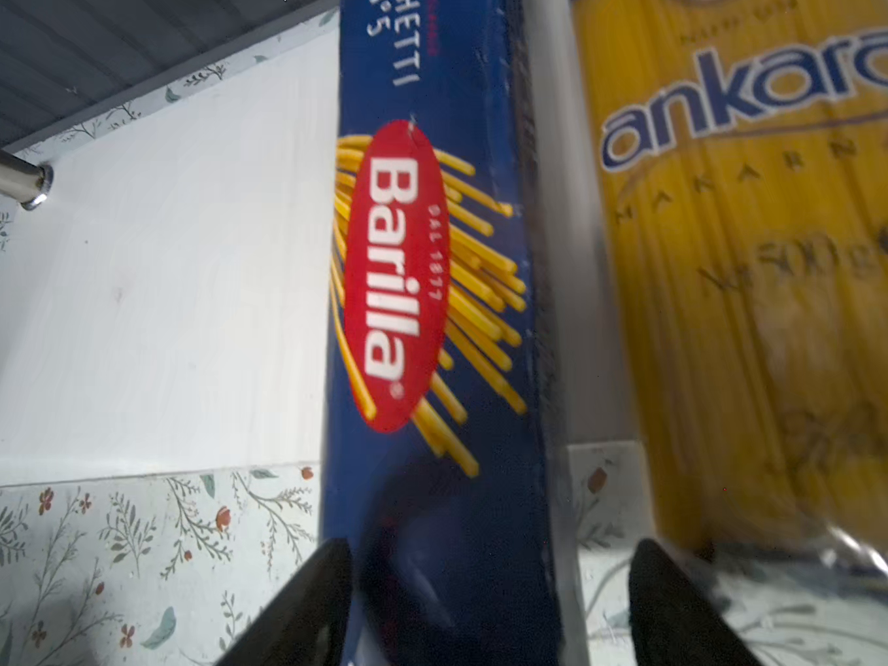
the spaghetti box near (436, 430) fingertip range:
3cm
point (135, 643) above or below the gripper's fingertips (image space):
below
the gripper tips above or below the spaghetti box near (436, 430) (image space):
below
